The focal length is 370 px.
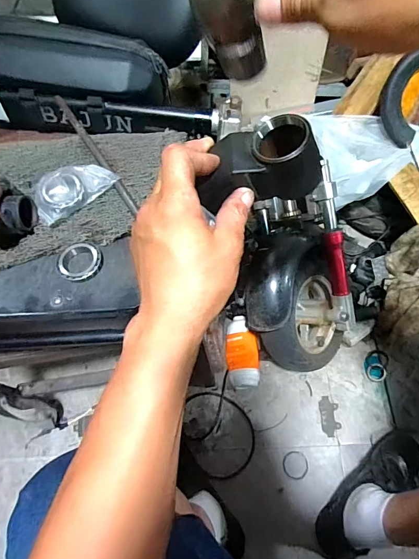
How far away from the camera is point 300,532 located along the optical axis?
0.724 m

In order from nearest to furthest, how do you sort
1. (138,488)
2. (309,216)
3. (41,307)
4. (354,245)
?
(138,488)
(41,307)
(309,216)
(354,245)

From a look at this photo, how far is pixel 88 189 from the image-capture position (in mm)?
392

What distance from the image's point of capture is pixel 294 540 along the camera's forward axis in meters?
0.719

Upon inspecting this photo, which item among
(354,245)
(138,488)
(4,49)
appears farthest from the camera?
(354,245)

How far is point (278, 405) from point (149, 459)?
620 millimetres

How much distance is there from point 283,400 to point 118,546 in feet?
2.090

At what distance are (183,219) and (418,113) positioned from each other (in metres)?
0.909

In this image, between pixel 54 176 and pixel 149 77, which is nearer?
pixel 54 176

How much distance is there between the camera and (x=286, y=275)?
70.0cm

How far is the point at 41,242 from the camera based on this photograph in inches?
15.22

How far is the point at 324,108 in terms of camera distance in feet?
3.229

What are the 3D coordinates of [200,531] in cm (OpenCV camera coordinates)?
(-0.9, 26.2, 39.7)

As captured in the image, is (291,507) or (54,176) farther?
(291,507)

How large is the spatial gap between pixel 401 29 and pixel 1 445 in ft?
3.097

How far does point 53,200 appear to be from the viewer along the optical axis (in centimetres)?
39.0

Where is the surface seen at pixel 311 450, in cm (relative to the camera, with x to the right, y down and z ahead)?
(21.6, 36.0, 78.7)

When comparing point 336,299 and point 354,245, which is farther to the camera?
point 354,245

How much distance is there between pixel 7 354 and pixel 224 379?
47.6 cm

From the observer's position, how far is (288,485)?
2.487ft

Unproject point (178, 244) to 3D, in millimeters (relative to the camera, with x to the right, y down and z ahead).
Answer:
(-22, -26, 267)

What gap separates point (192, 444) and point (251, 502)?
15.7cm

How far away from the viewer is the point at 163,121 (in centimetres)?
64.6
